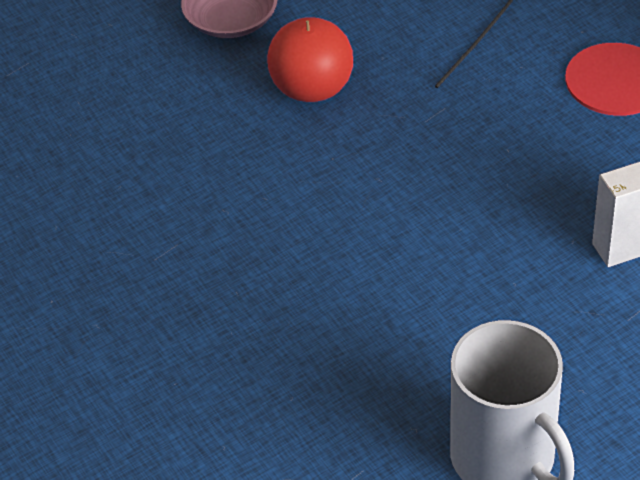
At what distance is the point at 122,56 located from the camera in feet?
5.340

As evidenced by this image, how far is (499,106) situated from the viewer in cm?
155.9

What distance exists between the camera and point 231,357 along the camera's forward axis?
4.547 feet

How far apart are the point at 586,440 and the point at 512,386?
7.1 centimetres

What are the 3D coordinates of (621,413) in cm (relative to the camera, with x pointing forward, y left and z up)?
(133.1, -23.1, -13.3)

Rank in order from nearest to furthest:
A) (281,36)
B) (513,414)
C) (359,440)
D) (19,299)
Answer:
1. (513,414)
2. (359,440)
3. (19,299)
4. (281,36)

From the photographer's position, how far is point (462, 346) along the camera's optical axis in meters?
1.249

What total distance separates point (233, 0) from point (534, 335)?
22.15 inches

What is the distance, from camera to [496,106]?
61.38 inches

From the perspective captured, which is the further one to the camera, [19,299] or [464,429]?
[19,299]

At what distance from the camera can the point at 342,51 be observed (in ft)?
5.035

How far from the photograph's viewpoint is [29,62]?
162.8cm

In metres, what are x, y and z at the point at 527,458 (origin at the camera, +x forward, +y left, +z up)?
(1.255, -0.150, -0.158)

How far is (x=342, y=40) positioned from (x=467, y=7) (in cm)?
16.8

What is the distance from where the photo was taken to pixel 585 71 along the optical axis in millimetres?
1577

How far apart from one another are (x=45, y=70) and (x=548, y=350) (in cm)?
60.9

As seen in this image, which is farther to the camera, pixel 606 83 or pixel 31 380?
pixel 606 83
